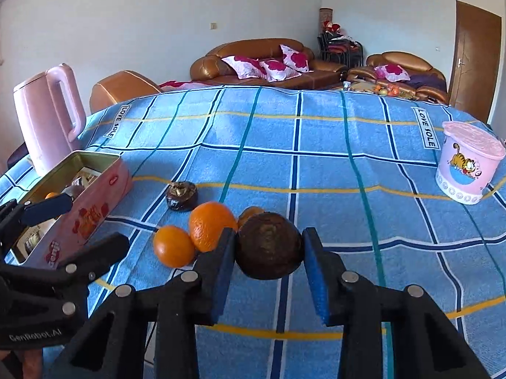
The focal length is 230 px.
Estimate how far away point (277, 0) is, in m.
2.723
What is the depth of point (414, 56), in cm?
267.1
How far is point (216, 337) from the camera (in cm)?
12.6
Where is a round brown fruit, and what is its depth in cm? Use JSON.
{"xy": [269, 247], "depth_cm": 10.7}
